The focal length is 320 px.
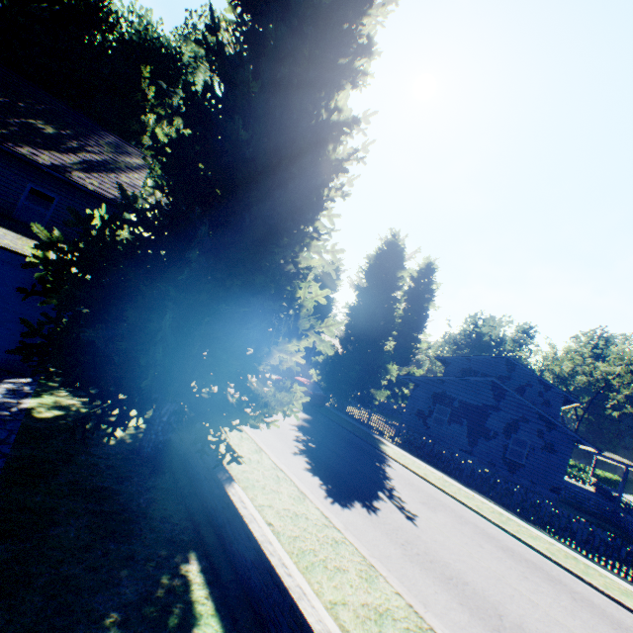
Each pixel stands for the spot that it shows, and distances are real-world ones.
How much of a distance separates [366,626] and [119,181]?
19011mm

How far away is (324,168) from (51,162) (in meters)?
13.1

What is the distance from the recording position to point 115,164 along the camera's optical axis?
54.0 feet

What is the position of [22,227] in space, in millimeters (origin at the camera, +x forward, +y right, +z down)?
(12055, -11207, -3372)

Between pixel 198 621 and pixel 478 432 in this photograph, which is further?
pixel 478 432

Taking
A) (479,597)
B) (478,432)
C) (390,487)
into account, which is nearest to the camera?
(479,597)

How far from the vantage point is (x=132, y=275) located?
5.18 metres

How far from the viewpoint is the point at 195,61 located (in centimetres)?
2609

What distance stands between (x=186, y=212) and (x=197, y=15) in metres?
29.0

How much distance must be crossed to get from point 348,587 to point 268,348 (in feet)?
15.8

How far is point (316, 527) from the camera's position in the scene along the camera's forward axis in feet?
24.0

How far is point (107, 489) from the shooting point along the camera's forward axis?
605 cm

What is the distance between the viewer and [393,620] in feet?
17.6

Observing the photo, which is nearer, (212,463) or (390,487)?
(212,463)

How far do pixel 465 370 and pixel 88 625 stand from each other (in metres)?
34.2

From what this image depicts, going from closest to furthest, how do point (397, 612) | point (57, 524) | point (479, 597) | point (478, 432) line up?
1. point (57, 524)
2. point (397, 612)
3. point (479, 597)
4. point (478, 432)

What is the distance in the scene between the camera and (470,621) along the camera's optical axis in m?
6.28

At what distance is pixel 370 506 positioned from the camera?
32.2 ft

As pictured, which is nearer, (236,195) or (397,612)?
(397,612)

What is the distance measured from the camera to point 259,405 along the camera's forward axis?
25.2ft

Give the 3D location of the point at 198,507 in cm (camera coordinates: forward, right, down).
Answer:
(636, -238, 385)

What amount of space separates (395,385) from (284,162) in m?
45.7

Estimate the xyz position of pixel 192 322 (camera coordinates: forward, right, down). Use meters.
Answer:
(7.57, -2.97, 0.15)
